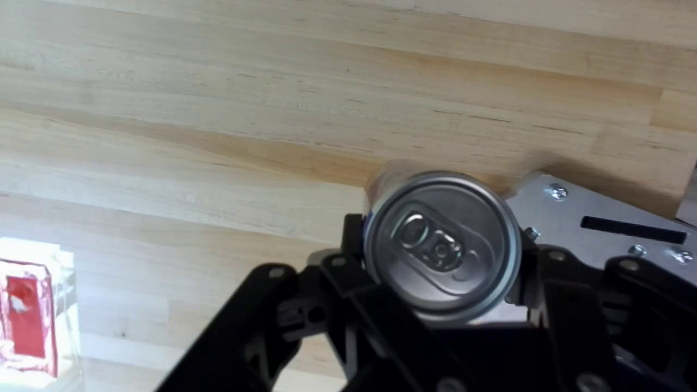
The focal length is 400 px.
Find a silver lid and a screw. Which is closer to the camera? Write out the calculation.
Silver lid: at (441, 229), depth ≈ 15.1 cm
Screw: at (555, 189), depth ≈ 37.4 cm
Depths: 15.1 < 37.4
Closer: silver lid
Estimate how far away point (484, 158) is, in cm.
39.1
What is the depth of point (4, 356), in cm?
51.4
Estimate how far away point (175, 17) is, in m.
0.38
